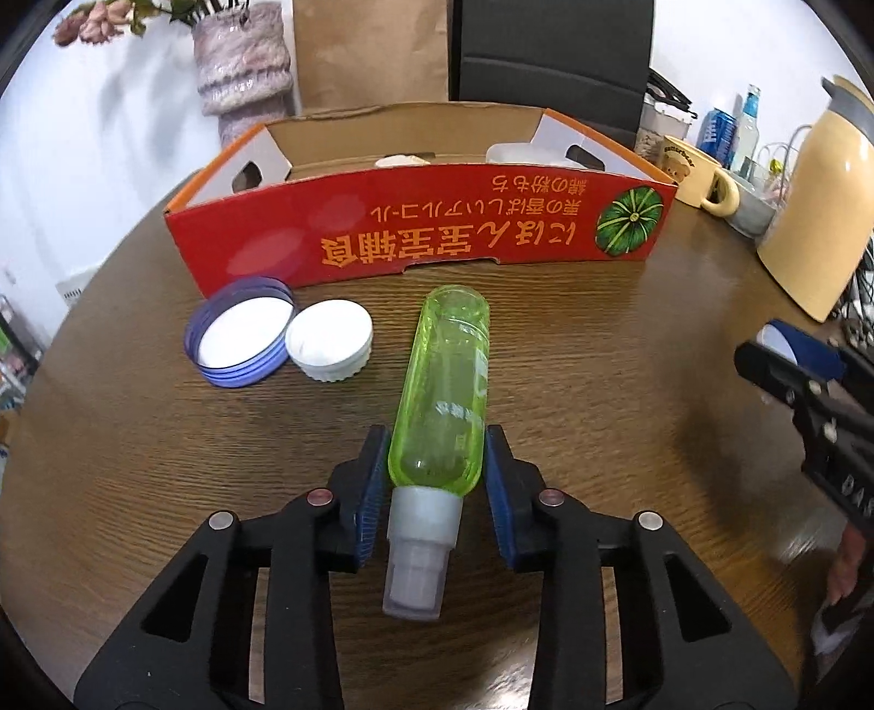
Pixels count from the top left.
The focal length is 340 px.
* **the green bottle width across (inches):** 1.2
* **closer to camera (the green bottle vs the blue-rimmed lid):** green bottle
* **line length the green bottle at (435, 454) to the blue-rimmed lid at (235, 336) (inches):** 5.2
